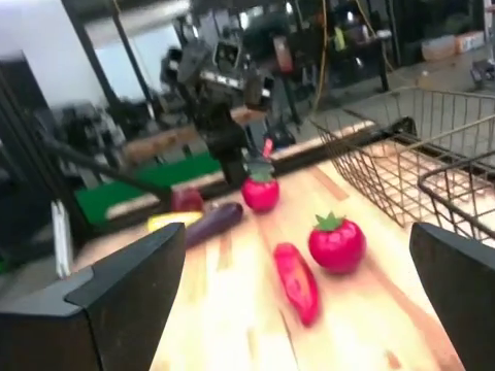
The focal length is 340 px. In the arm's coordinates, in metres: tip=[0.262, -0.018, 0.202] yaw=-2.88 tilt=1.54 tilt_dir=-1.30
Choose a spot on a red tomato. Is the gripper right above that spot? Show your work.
Red tomato: pixel (336, 238)
Where the gripper would land: below the image
Offset right in the image: about 0.019 m
Offset up in the image: about 0.240 m
Image right, in the arm's axes = (cos(yaw), sin(yaw)) = (cos(-2.88), sin(-2.88)) = (-0.966, -0.259)
Image up, in the arm's axes = (-sin(yaw), cos(yaw)) = (0.259, -0.966)
Move = offset right * image right + offset up * image up = 0.019 * (-0.966, -0.259) + 0.240 * (0.259, -0.966) = (0.044, -0.237) m
New position = tip + move = (0.262, -0.018) + (0.044, -0.237) = (0.306, -0.255) m
Length of the move = sqrt(0.044^2 + (-0.237)^2) = 0.241 m
Lined up (within 0.02 m)? 0.241 >= 0.02, so no
